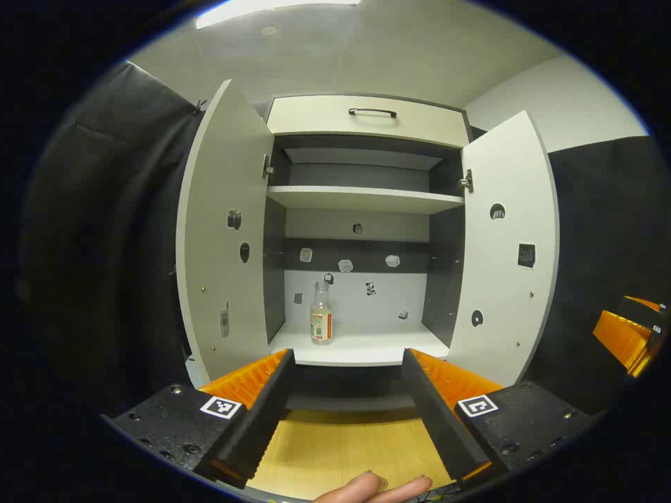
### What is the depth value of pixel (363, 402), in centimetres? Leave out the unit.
50.3

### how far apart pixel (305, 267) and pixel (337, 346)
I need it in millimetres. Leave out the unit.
306

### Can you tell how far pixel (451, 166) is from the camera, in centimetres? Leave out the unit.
50.3

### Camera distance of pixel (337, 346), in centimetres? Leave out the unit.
55.4

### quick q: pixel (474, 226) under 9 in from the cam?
No

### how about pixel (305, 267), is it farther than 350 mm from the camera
Yes

